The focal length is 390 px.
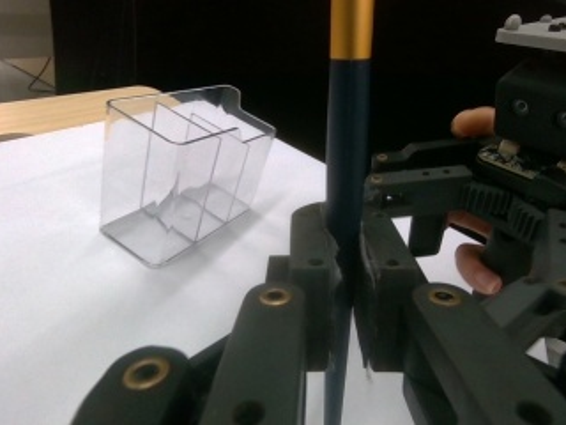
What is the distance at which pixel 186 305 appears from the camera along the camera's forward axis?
0.259 meters

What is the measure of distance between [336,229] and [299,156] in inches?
17.21

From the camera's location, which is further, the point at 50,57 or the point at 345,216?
the point at 50,57

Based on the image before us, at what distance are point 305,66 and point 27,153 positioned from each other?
0.702 meters

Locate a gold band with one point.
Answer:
(351, 27)

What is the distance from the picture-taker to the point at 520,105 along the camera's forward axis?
0.491 feet

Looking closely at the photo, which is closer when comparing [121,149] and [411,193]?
[411,193]

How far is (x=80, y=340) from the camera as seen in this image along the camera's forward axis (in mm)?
218

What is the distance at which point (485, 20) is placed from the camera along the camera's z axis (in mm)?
688

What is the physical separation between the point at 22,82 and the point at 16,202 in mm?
1775

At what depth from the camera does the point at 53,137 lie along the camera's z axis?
1.209 ft

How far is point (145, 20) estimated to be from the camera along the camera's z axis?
1.175 metres

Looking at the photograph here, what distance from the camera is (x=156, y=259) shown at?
0.275 meters

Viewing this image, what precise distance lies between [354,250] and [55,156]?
34.7cm

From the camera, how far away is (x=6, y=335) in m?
0.208

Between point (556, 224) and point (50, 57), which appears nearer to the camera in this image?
point (556, 224)

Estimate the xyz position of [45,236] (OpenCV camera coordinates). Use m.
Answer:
(-0.163, 0.016, 0.270)

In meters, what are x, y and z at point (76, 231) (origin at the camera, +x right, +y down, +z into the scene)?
(-0.148, 0.013, 0.283)
